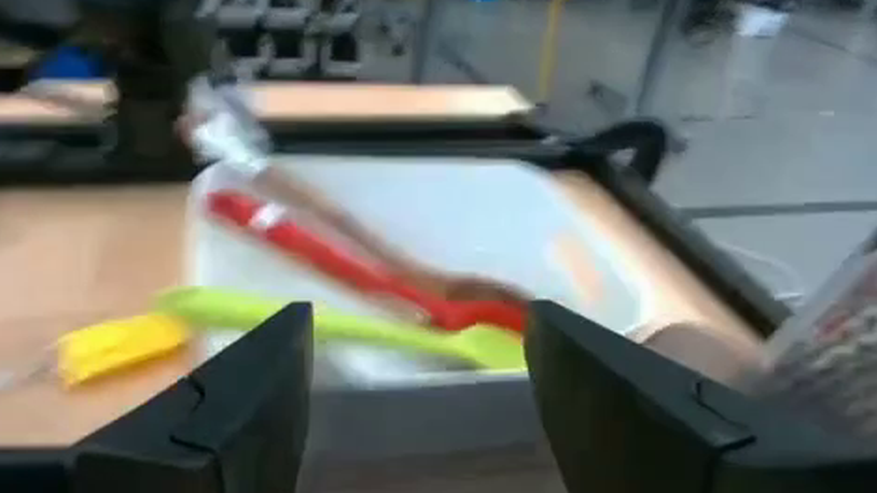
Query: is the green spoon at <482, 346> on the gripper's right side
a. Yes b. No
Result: a.
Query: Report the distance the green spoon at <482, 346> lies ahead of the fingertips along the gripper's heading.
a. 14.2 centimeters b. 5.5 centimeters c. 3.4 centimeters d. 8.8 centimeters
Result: a.
